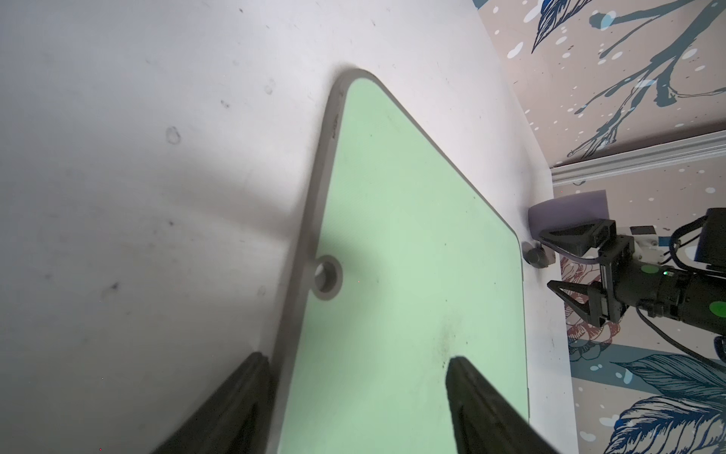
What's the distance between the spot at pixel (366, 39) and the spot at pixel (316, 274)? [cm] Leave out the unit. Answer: 14.2
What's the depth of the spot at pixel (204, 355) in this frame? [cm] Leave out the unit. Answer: 8.1
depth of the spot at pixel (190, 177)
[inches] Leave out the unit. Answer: 3.3
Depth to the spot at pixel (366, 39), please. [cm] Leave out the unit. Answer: 16.1
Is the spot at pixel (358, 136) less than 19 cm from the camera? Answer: yes
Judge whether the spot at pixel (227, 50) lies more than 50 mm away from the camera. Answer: yes
